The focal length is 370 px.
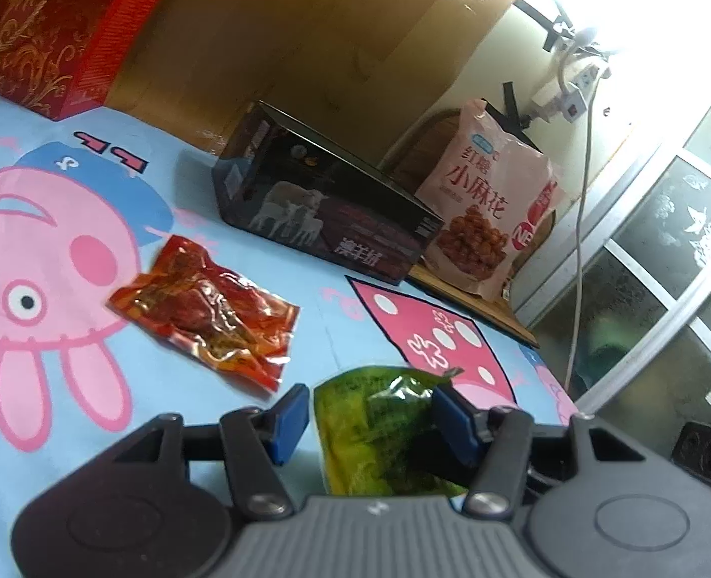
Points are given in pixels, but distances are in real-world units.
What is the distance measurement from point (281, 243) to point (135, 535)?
26.8cm

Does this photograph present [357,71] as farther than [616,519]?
Yes

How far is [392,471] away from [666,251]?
698 millimetres

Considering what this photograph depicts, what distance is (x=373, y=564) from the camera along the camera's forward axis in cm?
4.4

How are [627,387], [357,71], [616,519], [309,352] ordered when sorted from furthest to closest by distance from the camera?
[627,387], [357,71], [309,352], [616,519]

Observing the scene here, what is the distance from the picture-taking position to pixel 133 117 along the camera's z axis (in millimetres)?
325

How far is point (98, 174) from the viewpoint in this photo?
206mm

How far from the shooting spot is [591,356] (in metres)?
0.60

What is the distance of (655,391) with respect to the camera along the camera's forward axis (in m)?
0.44

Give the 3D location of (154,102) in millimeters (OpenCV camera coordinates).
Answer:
(-234, -216, 347)

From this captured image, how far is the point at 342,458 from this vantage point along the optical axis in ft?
0.43

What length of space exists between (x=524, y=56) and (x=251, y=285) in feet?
1.69

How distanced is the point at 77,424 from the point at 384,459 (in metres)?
0.11

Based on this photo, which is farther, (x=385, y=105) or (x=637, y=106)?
(x=637, y=106)

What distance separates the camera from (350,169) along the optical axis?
284 mm

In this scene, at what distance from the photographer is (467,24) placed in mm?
370

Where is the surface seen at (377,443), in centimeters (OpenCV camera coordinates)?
(0.8, 5.7, 13.1)

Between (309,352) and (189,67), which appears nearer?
(309,352)

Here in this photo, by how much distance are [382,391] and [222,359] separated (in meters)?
0.07

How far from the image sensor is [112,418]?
0.11m

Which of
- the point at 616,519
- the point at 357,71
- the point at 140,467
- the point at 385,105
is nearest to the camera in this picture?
the point at 616,519

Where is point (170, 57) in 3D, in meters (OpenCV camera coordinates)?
(-0.211, -0.260, 0.323)

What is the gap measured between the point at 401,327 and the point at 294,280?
0.340 feet
